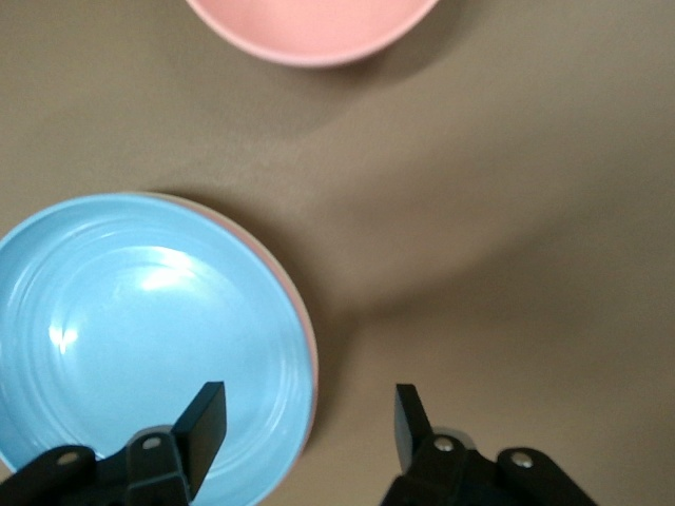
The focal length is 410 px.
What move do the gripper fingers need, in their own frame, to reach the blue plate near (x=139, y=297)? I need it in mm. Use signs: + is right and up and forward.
-109, 24, 85
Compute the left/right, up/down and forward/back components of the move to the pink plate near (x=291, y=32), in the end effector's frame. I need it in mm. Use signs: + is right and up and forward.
-13, 167, 63
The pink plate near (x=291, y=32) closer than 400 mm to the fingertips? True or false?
true
